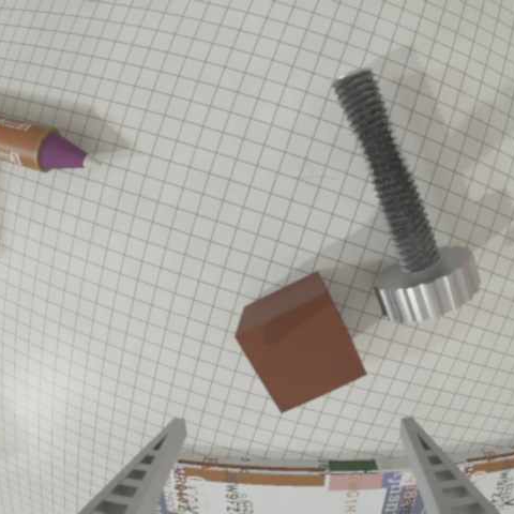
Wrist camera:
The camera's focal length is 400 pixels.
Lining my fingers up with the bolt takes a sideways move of 3.7 cm right.
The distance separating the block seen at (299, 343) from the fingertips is 3.1 cm.
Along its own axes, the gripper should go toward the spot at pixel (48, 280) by 11.0 cm left and 2.9 cm up.
